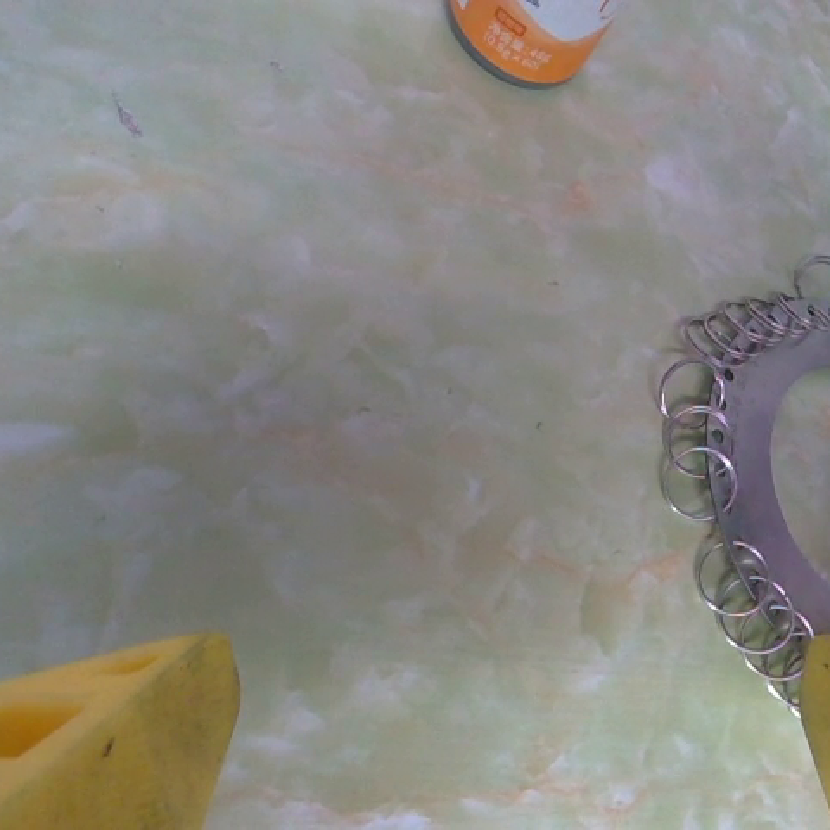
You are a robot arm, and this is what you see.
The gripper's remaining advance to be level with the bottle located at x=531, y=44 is 0.172 meters.
